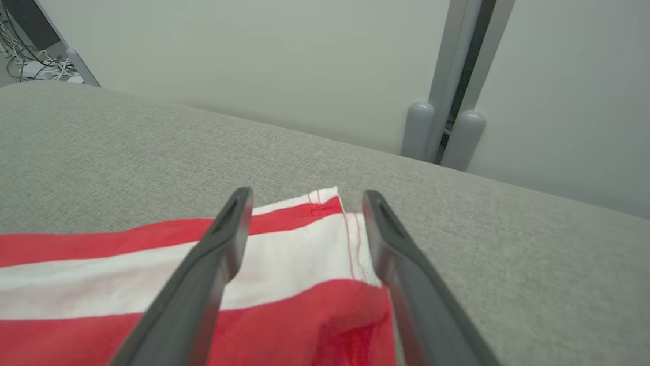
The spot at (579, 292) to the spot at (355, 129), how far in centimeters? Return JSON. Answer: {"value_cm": 37.8}
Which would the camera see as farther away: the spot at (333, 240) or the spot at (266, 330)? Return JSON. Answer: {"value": "spot at (333, 240)"}
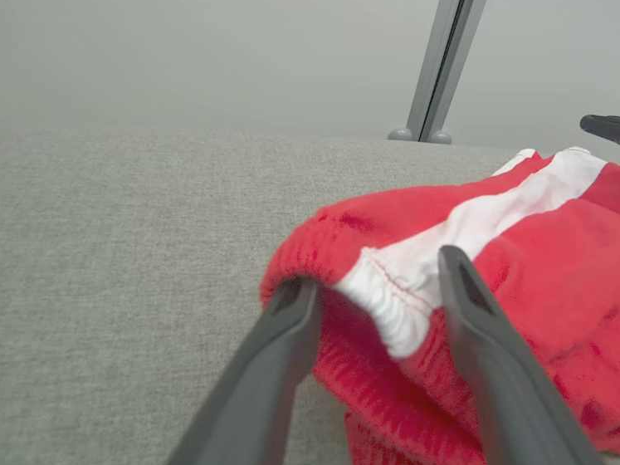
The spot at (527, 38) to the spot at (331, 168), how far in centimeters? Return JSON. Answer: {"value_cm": 45.1}
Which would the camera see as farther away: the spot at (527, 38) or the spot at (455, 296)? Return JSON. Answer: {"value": "spot at (527, 38)"}
